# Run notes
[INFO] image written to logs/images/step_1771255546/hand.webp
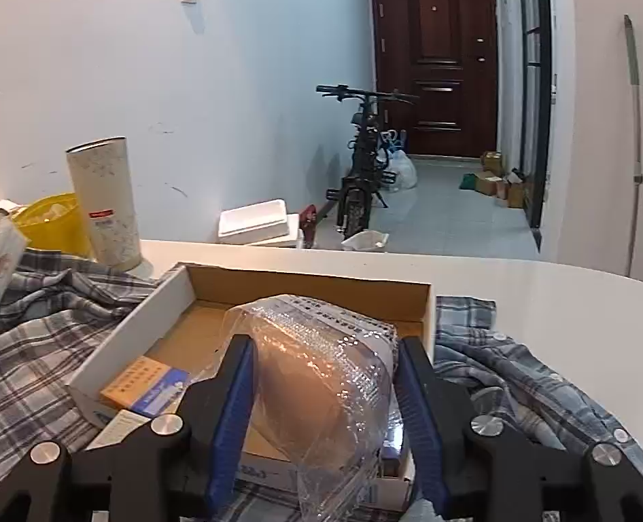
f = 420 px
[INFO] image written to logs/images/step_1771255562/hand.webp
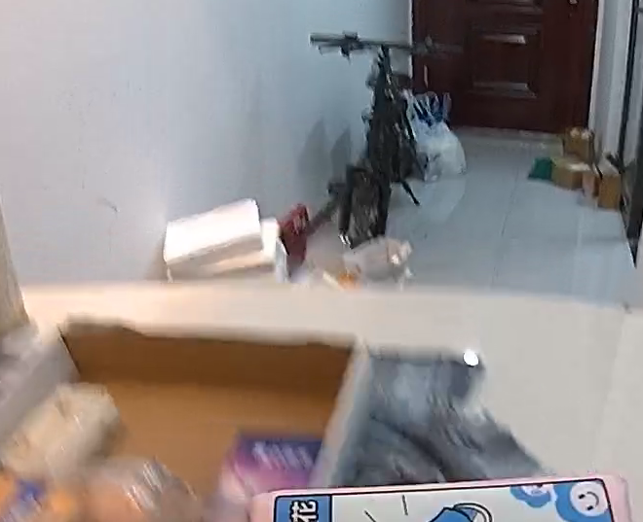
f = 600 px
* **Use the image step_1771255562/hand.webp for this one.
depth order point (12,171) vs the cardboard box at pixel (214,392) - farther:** point (12,171)
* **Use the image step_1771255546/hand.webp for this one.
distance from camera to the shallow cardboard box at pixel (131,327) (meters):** 0.3
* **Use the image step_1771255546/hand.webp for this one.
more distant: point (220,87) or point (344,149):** point (344,149)
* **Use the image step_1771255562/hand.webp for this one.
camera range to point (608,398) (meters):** 0.4
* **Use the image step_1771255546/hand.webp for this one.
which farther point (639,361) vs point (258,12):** point (258,12)
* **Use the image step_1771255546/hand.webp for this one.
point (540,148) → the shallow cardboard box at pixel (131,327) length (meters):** 2.5
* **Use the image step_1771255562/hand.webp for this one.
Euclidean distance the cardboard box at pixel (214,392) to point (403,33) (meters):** 3.7
